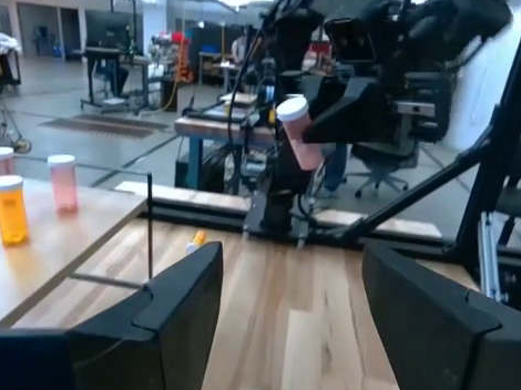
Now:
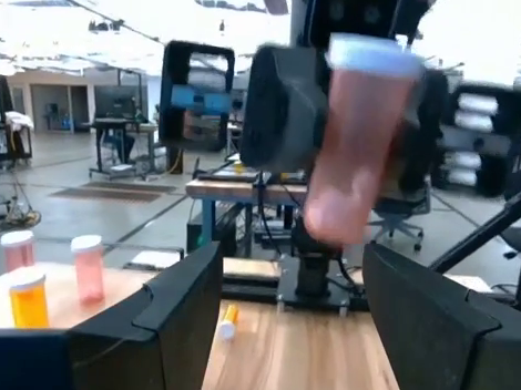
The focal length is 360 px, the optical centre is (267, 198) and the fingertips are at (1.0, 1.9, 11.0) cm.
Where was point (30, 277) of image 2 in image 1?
[10, 182]
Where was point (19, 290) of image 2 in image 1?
[1, 193]
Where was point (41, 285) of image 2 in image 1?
[20, 189]
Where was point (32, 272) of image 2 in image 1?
[12, 179]
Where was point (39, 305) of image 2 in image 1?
[19, 210]
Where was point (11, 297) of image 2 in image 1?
out of view
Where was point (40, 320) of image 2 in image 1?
[21, 225]
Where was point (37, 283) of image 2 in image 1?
[15, 186]
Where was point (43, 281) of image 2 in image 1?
[21, 186]
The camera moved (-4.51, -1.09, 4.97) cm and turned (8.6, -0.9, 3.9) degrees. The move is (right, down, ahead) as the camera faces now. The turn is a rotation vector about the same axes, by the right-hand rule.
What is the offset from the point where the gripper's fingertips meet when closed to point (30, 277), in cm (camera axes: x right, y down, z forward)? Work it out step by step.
Match in image 1: (10, 182)
Lens distortion: small
Corrected for the turn = (10, 182) rotated by (-8.6, 0.9, -3.9) degrees = (18, 253)
Parallax in y = 253 - 277 = -24 px
Pixels from centre = 253 - 198 = 55 px
Depth = (focal length * move down - pixels from centre * move ahead) / parallax = (360 * (-1.09) - 55 * 4.97) / (-24) = (-392.4 - 273.35) / (-24) = -665.75 / (-24) = 27.7 cm
Right of the camera ≈ -18.4 cm
Down from the camera ≈ 6.2 cm
From the fingertips = (right, down, depth) - fingertips = (-18.4, 6.2, 27.7) - (1.0, 1.9, 11.0) = (-19.4, 4.3, 16.7) cm
Would the fingertips close on that exact spot? no
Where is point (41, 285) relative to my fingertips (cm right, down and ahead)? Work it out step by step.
Match in image 1: (20, 189)
Lens distortion: small
Corrected for the turn = (20, 189) rotated by (-8.6, 0.9, -3.9) degrees = (27, 260)
Parallax in y = 260 - 285 = -25 px
Pixels from centre = 260 - 198 = 62 px
Depth = (focal length * move down - pixels from centre * move ahead) / parallax = (360 * (-1.09) - 62 * 4.97) / (-25) = (-392.4 - 308.14) / (-25) = -700.54 / (-25) = 28.0 cm
Right of the camera ≈ -17.8 cm
Down from the camera ≈ 6.9 cm
From the fingertips = (right, down, depth) - fingertips = (-17.8, 6.9, 28.0) - (1.0, 1.9, 11.0) = (-18.8, 5.0, 17.0) cm
Would the fingertips close on that exact spot? no
